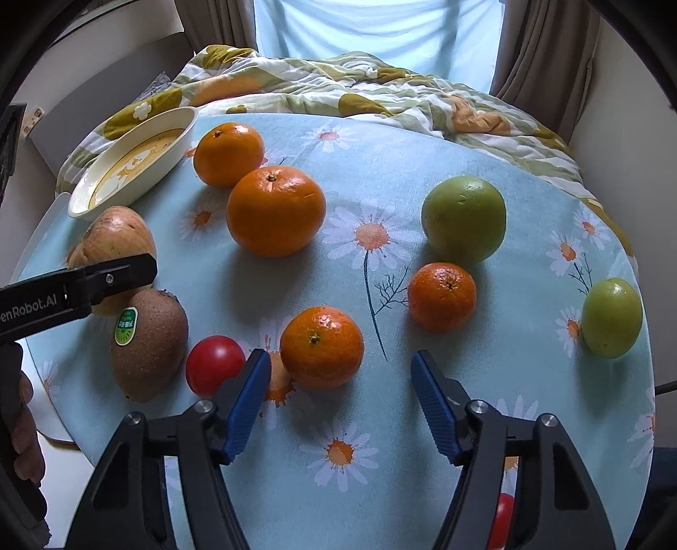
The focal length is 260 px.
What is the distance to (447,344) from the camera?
130 mm

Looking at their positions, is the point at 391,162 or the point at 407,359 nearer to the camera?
the point at 407,359

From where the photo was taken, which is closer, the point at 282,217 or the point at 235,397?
the point at 235,397

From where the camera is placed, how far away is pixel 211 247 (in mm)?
164

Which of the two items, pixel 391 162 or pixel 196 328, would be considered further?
pixel 391 162

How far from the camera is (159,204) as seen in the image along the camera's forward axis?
191 mm

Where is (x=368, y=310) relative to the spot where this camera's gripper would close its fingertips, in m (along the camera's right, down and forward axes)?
(0.015, -0.025, 0.011)

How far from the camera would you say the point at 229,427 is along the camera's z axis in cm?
6.7

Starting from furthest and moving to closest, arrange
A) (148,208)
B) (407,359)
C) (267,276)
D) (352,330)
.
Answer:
(148,208) > (267,276) > (407,359) > (352,330)

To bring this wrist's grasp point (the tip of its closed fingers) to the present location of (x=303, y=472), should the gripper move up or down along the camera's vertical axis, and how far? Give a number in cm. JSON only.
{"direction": "down", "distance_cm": 5.1}

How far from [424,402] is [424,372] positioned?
0.014 m

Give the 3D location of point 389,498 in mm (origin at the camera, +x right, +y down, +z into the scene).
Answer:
(24, 101, 94)

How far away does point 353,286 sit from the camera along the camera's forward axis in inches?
5.80

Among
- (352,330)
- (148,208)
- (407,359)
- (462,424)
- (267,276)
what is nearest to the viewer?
(462,424)

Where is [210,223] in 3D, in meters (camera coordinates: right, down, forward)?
(-0.097, -0.050, 0.174)

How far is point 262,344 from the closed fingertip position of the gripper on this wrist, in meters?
0.042

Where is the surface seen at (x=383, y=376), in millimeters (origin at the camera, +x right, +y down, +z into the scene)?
(22, 43, 124)

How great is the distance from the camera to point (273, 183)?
0.126 metres

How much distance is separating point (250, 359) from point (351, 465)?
6.9cm

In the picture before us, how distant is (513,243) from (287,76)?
2.965 feet

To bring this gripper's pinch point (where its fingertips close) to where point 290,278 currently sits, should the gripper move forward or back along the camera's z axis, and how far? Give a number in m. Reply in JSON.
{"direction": "forward", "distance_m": 0.021}

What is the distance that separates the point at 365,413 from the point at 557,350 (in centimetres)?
13.2

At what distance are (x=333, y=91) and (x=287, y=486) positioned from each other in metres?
0.793

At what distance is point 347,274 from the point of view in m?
0.151

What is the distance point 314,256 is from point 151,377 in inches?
4.58

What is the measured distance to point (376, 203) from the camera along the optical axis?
0.580ft

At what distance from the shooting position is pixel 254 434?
110 millimetres
